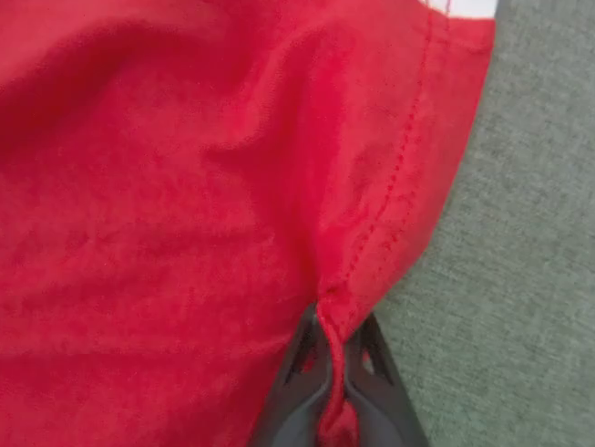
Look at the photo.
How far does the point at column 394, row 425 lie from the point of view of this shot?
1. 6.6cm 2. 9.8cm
1
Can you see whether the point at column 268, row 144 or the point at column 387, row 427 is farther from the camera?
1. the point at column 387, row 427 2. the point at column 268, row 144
2
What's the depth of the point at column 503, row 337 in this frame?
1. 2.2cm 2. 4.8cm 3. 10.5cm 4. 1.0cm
3
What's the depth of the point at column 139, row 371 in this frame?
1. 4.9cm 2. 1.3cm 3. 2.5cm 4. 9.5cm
4
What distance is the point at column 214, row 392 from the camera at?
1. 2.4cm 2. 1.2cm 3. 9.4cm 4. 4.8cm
3
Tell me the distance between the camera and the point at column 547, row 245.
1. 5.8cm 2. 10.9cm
2
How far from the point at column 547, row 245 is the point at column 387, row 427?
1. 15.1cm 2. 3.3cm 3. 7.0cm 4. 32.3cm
3
